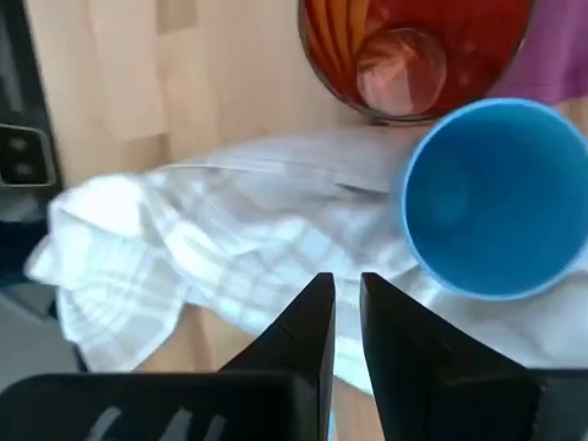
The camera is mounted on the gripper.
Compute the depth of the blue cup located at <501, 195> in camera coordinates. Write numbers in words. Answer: Twenty-one centimetres
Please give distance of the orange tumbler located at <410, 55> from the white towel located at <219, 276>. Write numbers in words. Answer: Nineteen centimetres
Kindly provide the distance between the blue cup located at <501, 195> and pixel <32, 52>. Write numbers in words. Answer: Thirty-five centimetres
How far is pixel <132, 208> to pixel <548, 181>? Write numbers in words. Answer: Twenty-three centimetres
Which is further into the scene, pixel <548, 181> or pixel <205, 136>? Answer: Pixel <205, 136>
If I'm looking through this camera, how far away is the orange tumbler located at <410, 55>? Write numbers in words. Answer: Twenty-five centimetres
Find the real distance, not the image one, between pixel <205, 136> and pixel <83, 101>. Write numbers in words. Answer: Ten centimetres
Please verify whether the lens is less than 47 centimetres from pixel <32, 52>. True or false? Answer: True
